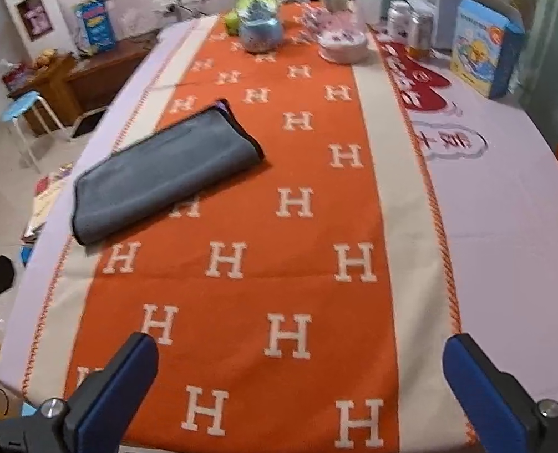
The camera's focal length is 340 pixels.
Input: Distance of the point at (x=305, y=47) from the lens, in centimeters?
Output: 71.5 centimeters
Input: How far from the camera would you say the point at (x=532, y=218) is, in centimeters?
Output: 36.7 centimeters
Input: Range to the point at (x=198, y=150), in centimeters?
Output: 50.3 centimeters
